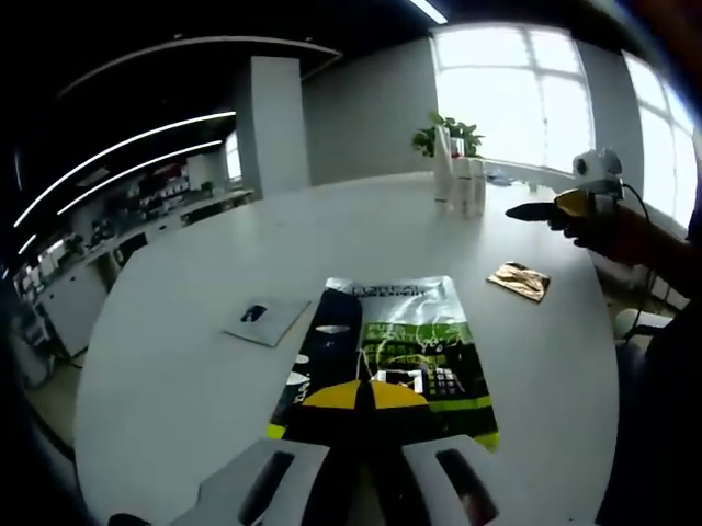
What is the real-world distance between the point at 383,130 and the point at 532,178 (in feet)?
5.990

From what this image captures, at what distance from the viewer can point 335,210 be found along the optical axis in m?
0.535

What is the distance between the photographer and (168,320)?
0.184 metres

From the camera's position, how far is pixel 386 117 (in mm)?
2357

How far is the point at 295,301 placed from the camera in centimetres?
20.4

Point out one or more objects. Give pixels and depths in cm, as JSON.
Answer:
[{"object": "green potted plant", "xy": [426, 140], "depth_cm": 97.2}]

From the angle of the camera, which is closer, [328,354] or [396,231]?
[328,354]

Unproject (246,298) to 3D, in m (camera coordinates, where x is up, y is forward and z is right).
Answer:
(-0.022, 0.215, -0.117)

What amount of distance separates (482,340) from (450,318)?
30 millimetres

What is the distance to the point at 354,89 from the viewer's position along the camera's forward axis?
7.913 ft

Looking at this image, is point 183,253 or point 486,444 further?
point 183,253

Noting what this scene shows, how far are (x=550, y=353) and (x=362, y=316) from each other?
0.478ft

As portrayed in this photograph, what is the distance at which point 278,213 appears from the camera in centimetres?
60.7

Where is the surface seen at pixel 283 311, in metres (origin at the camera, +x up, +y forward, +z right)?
(-0.030, 0.191, -0.067)

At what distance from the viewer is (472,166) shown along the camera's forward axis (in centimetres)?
35.9

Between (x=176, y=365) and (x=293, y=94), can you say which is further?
(x=293, y=94)

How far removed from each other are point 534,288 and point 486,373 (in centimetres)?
12.5

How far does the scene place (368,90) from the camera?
2309mm
